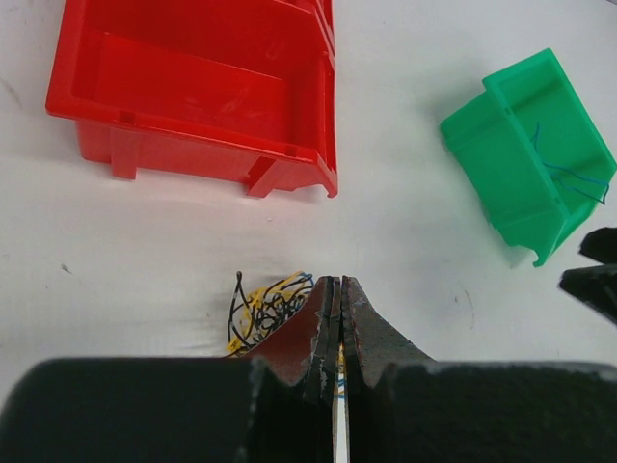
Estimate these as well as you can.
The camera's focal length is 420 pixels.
Q: Do you think the green bin at pixel 525,145 is too wide for the gripper fingers if they open to 0.2 metres?
A: no
Q: The green bin at pixel 525,145 is the target. Which way does the red bin at pixel 194,79 have to move in the image to reach it, right or left?
A: right
